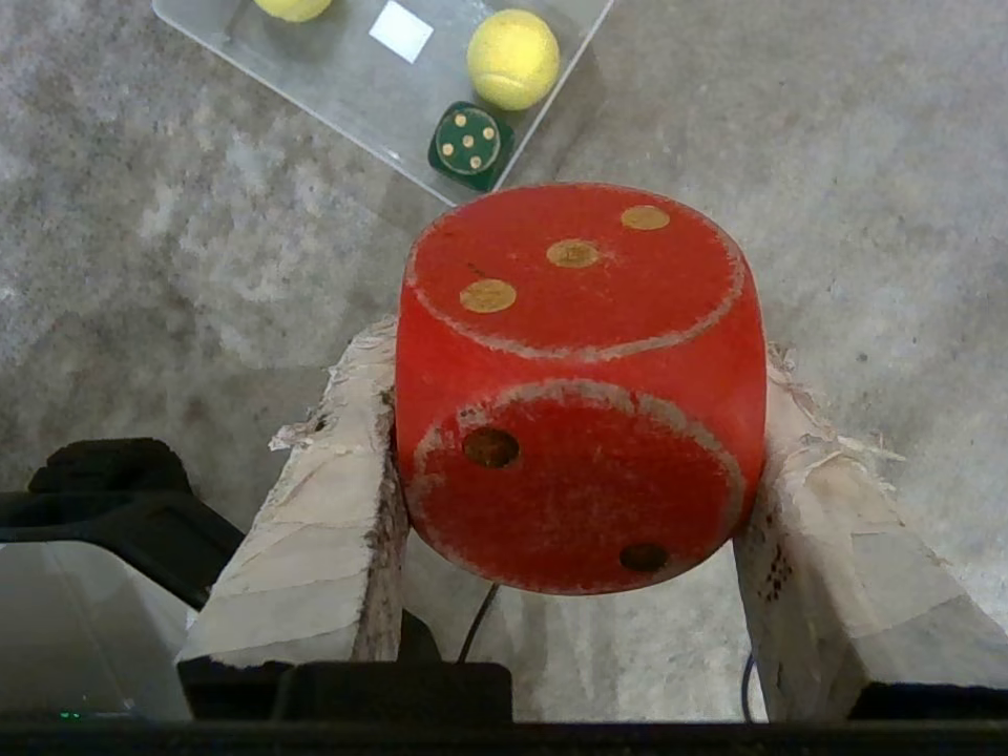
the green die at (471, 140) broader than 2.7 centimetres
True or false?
True

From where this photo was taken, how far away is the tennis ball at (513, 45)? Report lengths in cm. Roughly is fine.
The tennis ball at (513, 45) lies at roughly 47 centimetres from the camera.

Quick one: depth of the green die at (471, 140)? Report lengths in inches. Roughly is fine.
The depth of the green die at (471, 140) is 19 inches.

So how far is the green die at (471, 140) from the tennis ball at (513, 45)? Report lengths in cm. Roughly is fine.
The distance from the green die at (471, 140) to the tennis ball at (513, 45) is 7 centimetres.

